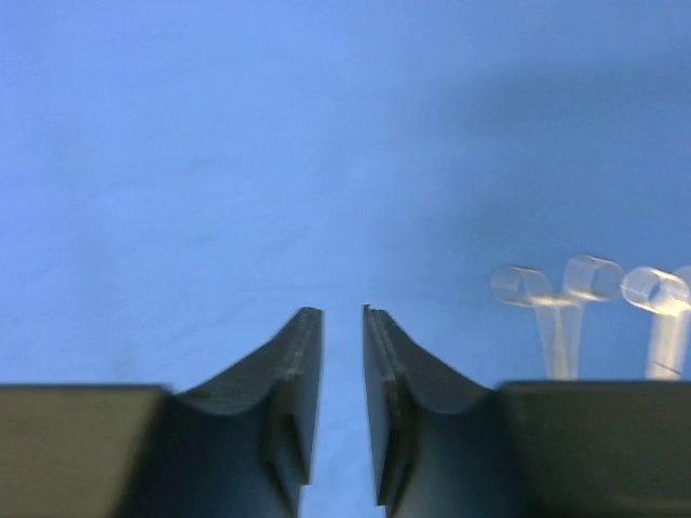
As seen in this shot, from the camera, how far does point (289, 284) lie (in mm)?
309

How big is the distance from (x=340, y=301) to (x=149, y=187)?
16.0 cm

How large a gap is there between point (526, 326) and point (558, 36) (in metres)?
0.183

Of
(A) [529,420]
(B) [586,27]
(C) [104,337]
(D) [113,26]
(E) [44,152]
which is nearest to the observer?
(A) [529,420]

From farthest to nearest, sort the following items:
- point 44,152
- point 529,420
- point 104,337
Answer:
1. point 104,337
2. point 44,152
3. point 529,420

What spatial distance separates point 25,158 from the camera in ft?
1.014

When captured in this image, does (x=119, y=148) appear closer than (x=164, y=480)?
No

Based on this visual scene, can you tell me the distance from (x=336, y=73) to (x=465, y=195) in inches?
4.43

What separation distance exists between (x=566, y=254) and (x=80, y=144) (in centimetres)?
34.4

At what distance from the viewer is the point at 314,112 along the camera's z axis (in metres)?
0.272

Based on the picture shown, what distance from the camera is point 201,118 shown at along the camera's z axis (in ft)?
0.929

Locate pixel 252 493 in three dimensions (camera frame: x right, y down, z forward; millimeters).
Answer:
(-14, 36, 64)

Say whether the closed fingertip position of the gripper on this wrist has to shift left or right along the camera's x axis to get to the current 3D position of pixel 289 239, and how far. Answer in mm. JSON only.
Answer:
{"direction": "left", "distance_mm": 35}

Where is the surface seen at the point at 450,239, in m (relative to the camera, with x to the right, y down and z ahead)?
(0.072, -0.012, 0.284)

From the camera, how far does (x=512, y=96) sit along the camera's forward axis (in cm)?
25.4

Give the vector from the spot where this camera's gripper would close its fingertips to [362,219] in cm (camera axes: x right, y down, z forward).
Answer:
(1.6, -4.4, 13.9)

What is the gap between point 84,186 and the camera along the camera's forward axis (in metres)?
0.309

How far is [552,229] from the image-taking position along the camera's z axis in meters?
0.273

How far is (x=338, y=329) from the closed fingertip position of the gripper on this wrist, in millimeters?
169

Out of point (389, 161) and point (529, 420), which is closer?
point (529, 420)

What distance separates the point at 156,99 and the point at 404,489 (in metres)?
0.290

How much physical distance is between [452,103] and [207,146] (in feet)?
0.535

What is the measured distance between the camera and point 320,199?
0.945 ft

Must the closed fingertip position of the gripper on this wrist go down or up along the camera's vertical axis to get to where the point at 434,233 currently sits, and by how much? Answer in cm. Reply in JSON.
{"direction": "up", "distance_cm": 3.5}

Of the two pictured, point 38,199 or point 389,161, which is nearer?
point 389,161

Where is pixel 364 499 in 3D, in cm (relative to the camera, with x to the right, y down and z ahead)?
(1.8, 20.7, 36.1)

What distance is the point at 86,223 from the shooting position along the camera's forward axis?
318mm
